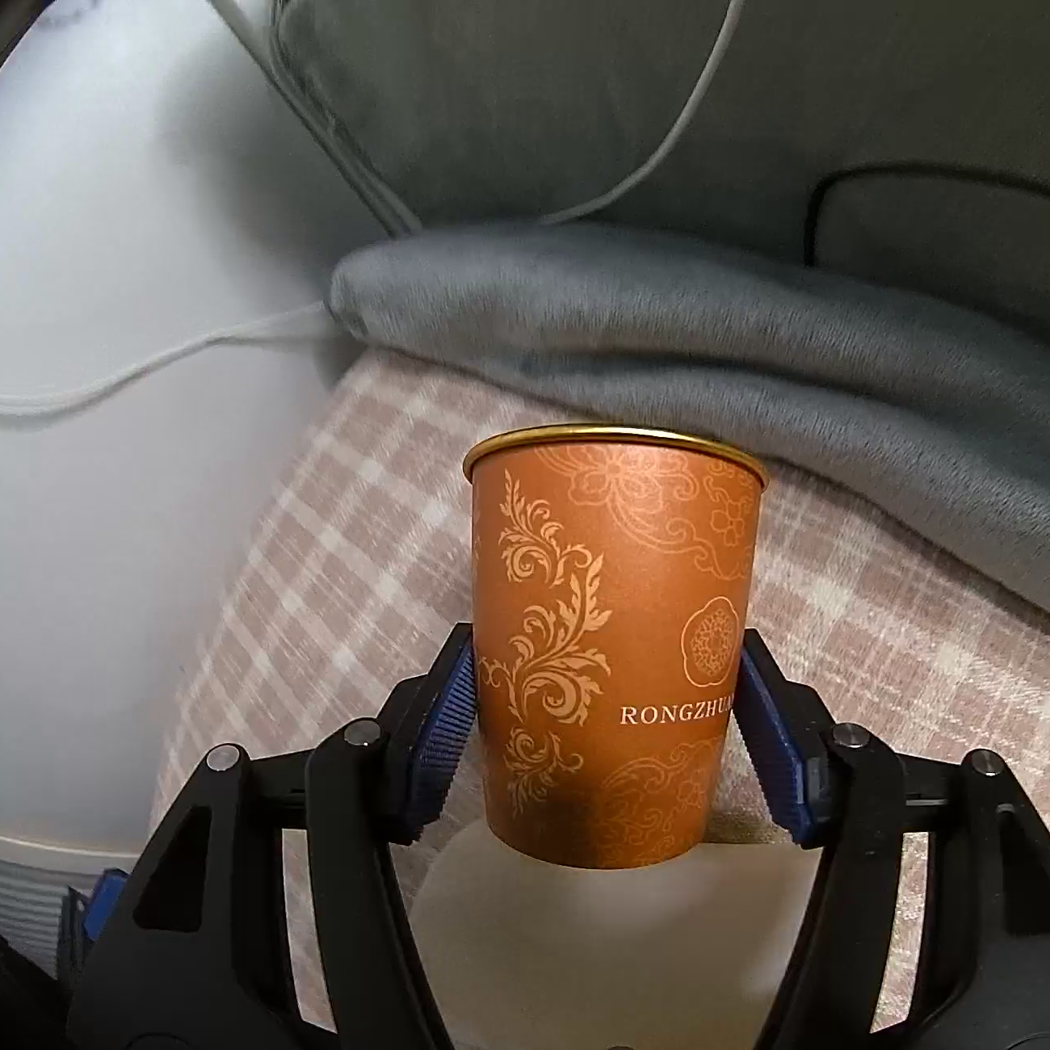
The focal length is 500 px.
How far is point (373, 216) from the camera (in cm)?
26.6
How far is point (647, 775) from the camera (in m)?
0.077
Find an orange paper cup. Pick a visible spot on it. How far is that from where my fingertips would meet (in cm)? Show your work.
Where the fingertips would meet: at (604, 648), depth ~ 12.9 cm
Orange paper cup: at (613, 541), depth ~ 8.0 cm
Ahead = object depth - fingertip depth = 8.0 - 12.9 = -4.9 cm
Right of the fingertips ~ 0.1 cm
Down from the fingertips ~ -3.2 cm
Distance = sqrt(ahead**2 + right**2 + down**2) = sqrt((-4.9)**2 + 0.1**2 + (-3.2)**2) = 5.9 cm
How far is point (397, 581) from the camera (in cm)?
18.7
